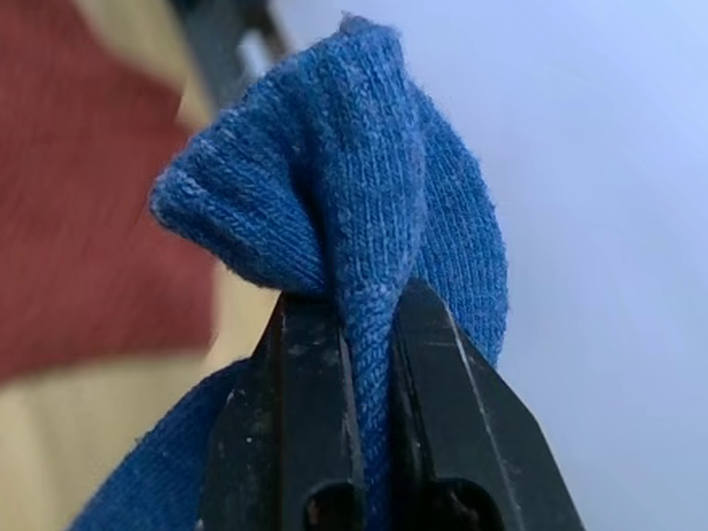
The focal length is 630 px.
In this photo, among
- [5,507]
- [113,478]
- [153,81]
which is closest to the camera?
[113,478]

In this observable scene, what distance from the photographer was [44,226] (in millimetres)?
187

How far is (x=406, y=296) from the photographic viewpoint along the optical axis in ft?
0.264

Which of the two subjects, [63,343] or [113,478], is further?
[63,343]

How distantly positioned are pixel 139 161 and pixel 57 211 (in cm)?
4.0

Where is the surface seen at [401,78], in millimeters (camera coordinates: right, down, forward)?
(6, -26, 85)

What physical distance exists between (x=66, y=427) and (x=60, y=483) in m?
0.016

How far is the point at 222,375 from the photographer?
88 millimetres

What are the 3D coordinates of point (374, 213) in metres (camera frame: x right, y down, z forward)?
(0.002, -0.007, 0.079)

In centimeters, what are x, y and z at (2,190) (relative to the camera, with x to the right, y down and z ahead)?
(-10.8, -2.3, 18.3)

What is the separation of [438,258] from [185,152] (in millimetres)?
43

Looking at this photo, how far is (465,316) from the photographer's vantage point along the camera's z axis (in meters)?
0.104

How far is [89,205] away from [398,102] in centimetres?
14.9

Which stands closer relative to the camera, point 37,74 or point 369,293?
point 369,293

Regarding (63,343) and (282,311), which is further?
(63,343)

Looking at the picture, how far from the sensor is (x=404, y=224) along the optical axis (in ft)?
0.267

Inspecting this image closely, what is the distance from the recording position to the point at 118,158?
0.216 meters

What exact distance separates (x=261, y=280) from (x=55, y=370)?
12.8 centimetres

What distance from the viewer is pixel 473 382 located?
2.77 inches

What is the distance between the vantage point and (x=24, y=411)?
176mm

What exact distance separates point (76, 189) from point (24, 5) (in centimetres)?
7.9

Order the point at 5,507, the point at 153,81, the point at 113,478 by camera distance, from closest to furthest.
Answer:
the point at 113,478, the point at 5,507, the point at 153,81

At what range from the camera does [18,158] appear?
0.630ft
